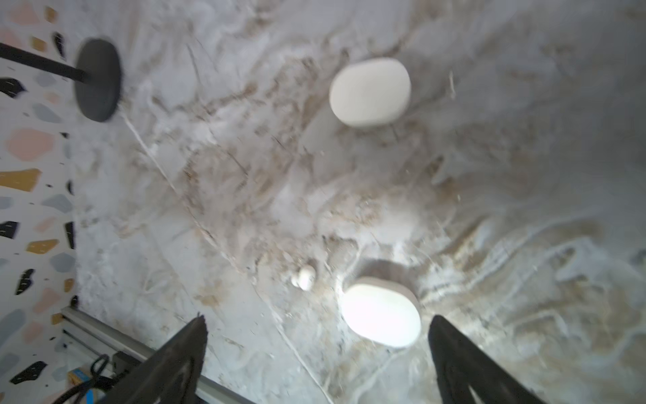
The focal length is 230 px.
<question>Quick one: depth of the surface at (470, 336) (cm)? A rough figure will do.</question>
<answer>approximately 17 centimeters</answer>
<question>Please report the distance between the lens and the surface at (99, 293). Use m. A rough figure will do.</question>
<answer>approximately 0.40 meters</answer>
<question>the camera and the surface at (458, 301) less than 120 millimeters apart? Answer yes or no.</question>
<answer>no</answer>
